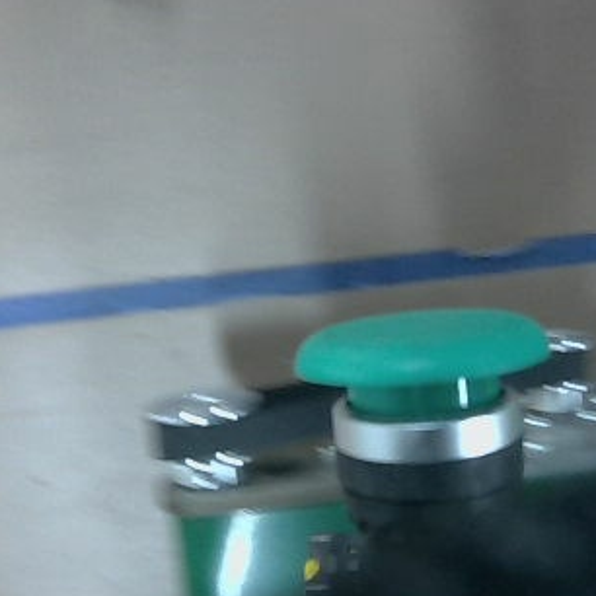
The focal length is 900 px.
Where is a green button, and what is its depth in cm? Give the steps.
Pixel: (417, 365)
Edges: (297, 364), (536, 364)
Span in pixels = 536 − 297 = 239 px
Actual span ≈ 5.2 cm
Depth = focal length × actual span ÷ span in pixels = 900 × 5.2 ÷ 239 = 19.6 cm
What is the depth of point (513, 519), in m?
0.137
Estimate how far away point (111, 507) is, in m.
0.306
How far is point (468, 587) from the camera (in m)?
0.125
